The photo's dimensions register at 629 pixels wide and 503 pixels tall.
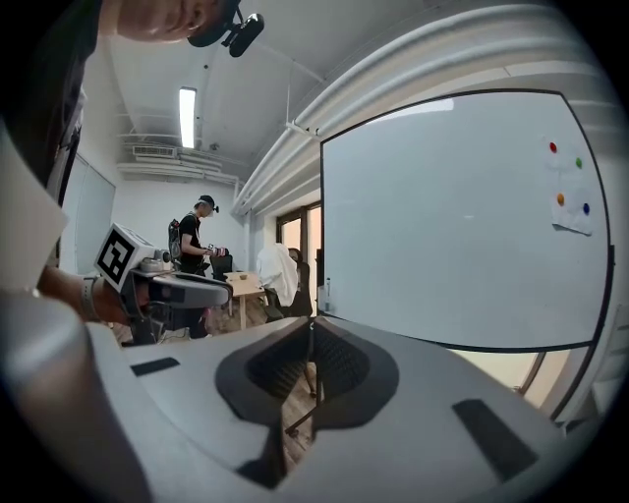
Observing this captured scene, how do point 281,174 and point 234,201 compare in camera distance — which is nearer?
point 281,174

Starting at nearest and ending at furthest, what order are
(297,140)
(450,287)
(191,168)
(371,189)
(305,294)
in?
(450,287) → (371,189) → (297,140) → (305,294) → (191,168)

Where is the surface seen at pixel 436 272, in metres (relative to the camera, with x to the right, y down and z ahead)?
(0.379, 0.080, 0.382)

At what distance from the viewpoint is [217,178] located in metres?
2.76

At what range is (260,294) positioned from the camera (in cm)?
128.6

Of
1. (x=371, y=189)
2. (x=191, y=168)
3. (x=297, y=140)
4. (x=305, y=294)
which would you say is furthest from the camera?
(x=191, y=168)

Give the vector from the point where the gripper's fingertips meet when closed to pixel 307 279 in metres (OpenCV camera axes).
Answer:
(-0.070, 0.273, 1.358)

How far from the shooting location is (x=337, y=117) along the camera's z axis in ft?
2.72

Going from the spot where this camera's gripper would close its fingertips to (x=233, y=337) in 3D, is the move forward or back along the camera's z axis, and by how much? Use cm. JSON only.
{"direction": "back", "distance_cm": 3.8}

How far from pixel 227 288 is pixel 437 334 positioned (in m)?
0.59

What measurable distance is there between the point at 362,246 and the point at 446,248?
293mm

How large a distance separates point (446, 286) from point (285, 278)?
1.12m

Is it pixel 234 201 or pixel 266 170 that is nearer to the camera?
pixel 266 170

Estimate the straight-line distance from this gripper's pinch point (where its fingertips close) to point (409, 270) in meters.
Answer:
0.46

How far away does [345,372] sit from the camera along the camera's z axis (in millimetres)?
67

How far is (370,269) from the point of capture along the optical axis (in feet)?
1.76

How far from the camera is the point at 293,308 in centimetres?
134.5

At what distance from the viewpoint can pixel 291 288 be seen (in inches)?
49.99

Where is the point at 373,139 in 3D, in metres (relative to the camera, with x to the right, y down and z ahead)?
(0.243, -0.441, 0.510)

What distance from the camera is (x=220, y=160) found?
261.1 cm

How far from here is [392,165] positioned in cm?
47.1

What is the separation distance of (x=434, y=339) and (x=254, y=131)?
10.476 ft

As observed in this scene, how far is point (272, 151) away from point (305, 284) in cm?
128.6

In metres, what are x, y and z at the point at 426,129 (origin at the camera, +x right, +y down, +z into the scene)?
(0.398, -0.422, 0.371)

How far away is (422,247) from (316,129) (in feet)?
3.69

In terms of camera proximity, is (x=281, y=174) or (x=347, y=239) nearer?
(x=347, y=239)

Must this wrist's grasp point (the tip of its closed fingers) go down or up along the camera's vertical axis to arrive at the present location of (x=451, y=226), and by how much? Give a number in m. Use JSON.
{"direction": "up", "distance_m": 0.115}
